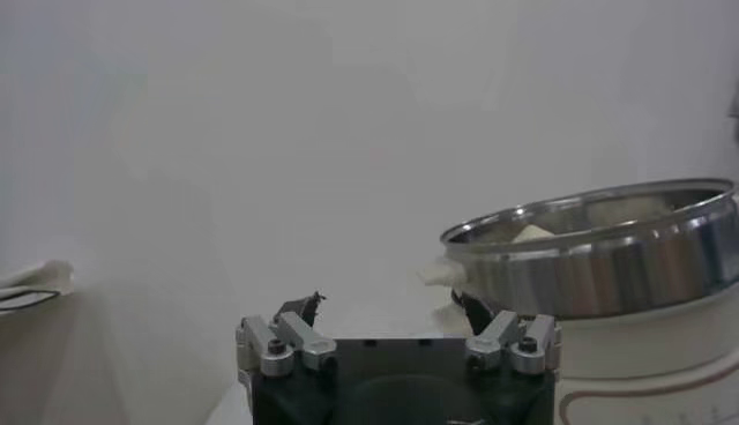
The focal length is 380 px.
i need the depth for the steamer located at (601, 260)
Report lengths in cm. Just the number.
30.0

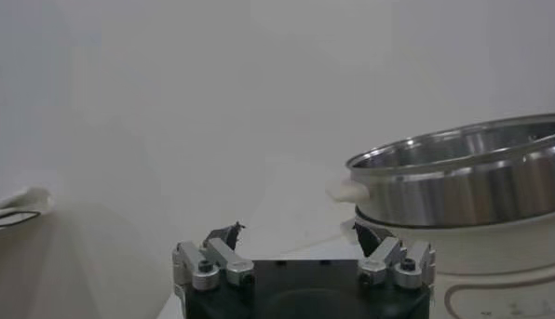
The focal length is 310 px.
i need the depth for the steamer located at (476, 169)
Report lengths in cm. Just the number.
29.6

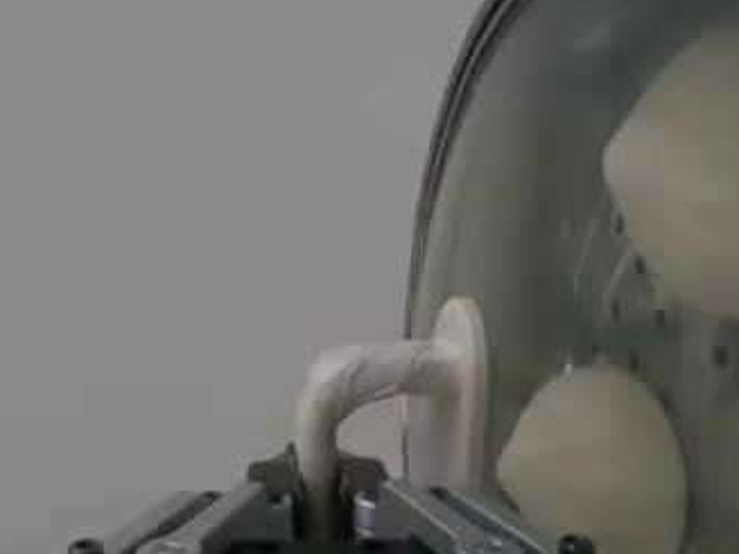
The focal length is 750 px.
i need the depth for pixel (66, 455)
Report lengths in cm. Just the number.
45.9

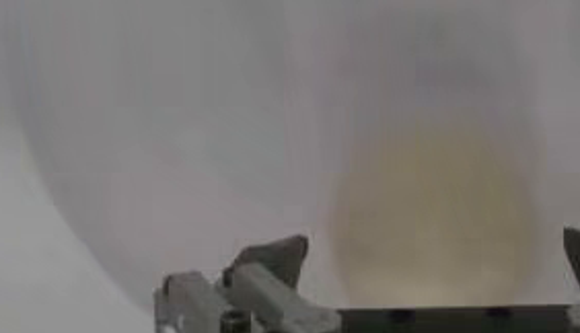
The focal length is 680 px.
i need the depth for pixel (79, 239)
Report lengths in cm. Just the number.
28.9

